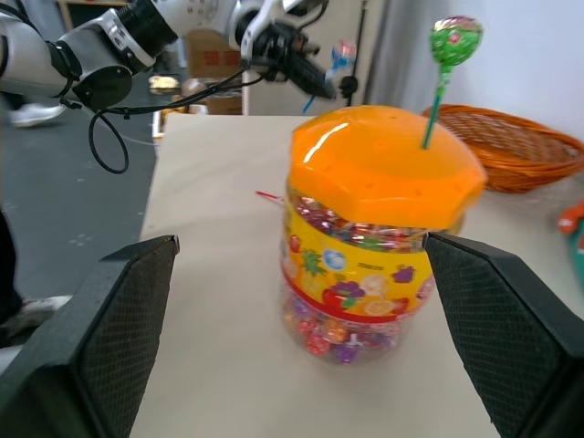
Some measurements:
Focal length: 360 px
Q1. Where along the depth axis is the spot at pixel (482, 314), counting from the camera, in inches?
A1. The camera is 2.9 inches from the spot at pixel (482, 314).

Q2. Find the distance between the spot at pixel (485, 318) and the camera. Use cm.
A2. I'd say 7.2 centimeters.

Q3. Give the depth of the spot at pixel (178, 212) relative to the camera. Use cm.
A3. Estimated at 48.7 centimeters.

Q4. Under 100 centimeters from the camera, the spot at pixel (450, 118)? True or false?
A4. True.

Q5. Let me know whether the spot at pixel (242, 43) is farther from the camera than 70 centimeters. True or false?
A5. False.

